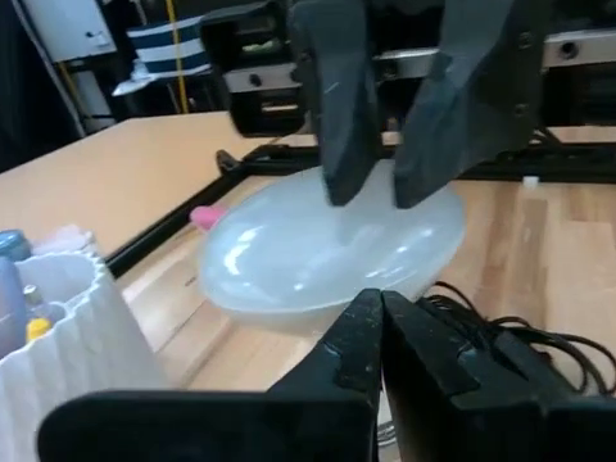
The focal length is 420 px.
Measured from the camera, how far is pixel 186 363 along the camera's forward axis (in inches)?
13.49

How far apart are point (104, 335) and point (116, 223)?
1.453 feet

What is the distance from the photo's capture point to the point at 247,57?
0.180 metres

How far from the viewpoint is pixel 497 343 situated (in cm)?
25.4

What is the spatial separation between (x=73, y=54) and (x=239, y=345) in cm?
430.5

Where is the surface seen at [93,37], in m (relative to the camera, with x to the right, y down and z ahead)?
(-1.857, -1.671, 3.669)

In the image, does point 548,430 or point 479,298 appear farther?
point 479,298

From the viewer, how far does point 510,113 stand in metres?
0.138

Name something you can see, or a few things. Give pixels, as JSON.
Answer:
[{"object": "dome", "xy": [376, 220]}]

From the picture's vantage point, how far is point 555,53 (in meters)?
0.137

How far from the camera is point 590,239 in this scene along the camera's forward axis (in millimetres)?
365

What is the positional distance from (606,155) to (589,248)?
150 millimetres

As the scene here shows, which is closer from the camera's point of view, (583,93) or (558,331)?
(583,93)

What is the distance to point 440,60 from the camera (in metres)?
0.122

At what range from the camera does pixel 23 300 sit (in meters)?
0.251

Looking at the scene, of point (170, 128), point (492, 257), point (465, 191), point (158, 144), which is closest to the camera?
point (492, 257)

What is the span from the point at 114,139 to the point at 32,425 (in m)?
1.069

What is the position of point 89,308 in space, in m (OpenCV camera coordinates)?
(-0.118, 0.042, 0.229)
